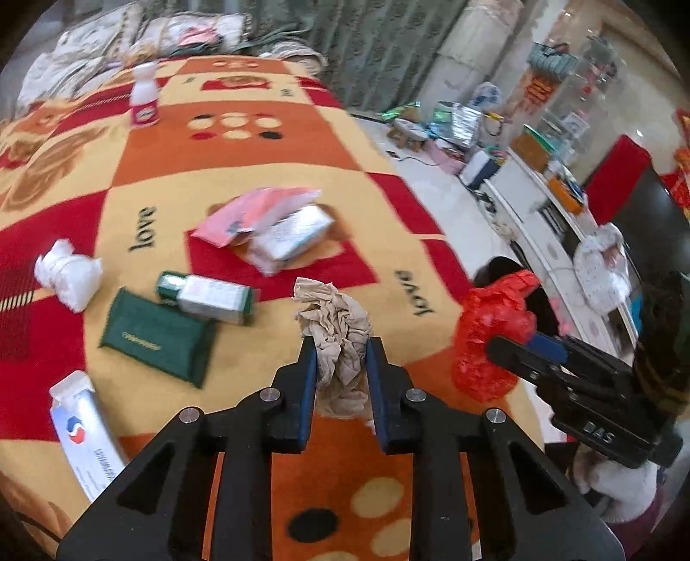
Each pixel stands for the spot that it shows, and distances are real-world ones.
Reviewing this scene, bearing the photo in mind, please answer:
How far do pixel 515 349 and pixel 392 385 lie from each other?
9.7 cm

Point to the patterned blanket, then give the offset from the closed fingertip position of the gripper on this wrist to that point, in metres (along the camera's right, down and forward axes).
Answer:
[268,156], offset (-0.095, -0.198, 0.178)

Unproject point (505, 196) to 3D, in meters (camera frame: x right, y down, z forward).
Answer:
(1.104, -0.574, 1.480)

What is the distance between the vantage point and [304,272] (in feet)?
0.75

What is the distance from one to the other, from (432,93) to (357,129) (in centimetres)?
195.9

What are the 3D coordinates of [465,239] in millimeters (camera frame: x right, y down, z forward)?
(653, -225, 1290)

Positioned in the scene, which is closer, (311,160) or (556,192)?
(311,160)

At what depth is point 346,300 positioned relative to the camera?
0.13 meters

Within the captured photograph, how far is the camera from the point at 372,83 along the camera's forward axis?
5.747 ft

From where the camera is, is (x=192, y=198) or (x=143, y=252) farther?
(x=192, y=198)

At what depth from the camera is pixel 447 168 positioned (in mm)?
1710

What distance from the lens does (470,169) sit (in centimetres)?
167.0

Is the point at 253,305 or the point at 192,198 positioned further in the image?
the point at 192,198

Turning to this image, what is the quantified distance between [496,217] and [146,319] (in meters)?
1.88

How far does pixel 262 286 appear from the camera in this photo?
207mm

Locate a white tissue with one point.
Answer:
[69,276]

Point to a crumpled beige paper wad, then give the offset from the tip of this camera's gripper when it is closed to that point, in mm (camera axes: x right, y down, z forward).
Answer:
(334,328), offset (-3, -15, -18)

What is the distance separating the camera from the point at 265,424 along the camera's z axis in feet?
0.22

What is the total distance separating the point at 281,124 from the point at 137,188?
25.2cm

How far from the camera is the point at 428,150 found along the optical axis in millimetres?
1766
